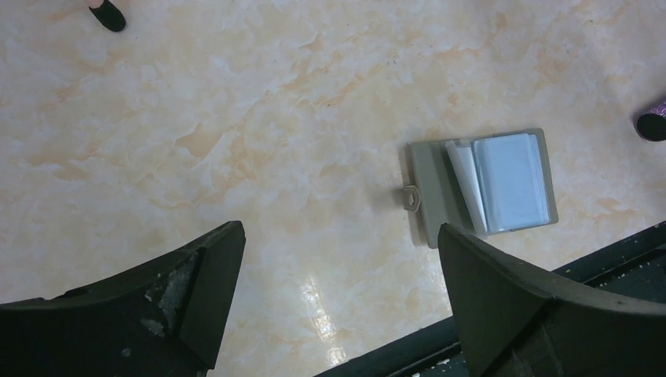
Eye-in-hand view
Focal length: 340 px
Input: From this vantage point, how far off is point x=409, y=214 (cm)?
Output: 34.4 centimetres
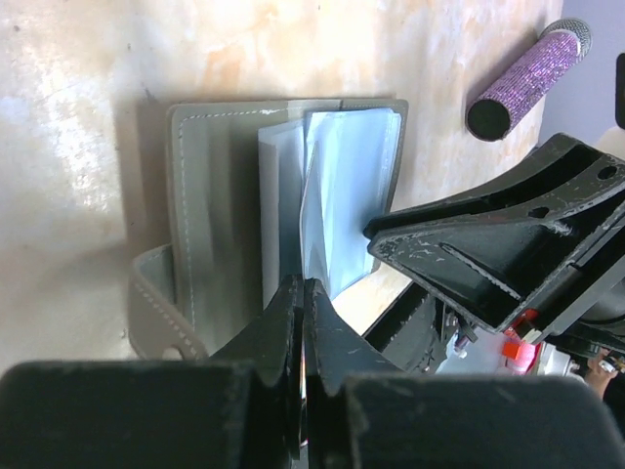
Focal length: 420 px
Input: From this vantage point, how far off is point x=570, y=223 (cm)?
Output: 20.0 centimetres
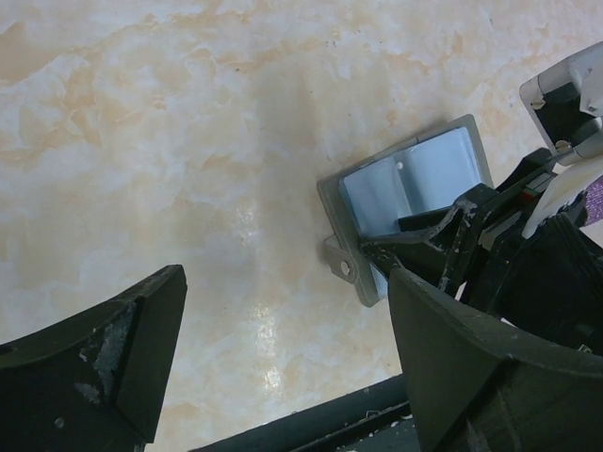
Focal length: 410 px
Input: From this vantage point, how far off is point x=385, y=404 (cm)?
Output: 33.2 centimetres
